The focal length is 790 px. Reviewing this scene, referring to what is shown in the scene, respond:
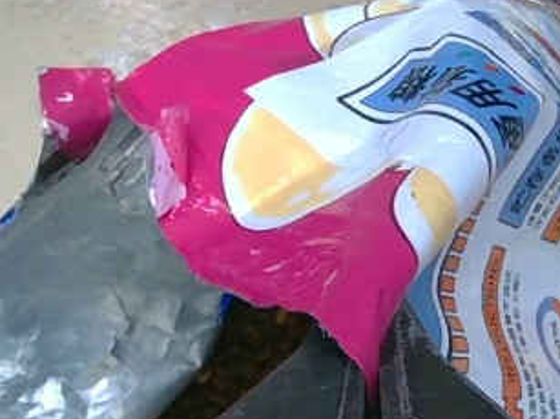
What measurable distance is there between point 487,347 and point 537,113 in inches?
1.98

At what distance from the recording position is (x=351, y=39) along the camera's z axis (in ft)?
0.52

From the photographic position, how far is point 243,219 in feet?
0.43

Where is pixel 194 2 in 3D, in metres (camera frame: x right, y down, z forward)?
(-0.051, -0.128, 0.499)

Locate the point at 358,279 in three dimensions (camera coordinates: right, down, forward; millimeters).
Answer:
(12, 10, 117)

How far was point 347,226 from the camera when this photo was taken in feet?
0.41

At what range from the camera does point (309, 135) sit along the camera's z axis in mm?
140

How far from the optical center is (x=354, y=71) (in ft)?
0.49

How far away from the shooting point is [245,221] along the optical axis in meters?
0.13

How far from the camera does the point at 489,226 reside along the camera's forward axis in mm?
163

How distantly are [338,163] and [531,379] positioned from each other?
66 millimetres

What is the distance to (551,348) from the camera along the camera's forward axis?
0.17 metres

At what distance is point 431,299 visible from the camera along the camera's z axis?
0.479 feet

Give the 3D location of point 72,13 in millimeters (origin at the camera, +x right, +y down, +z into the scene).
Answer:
(-127, -122, 511)
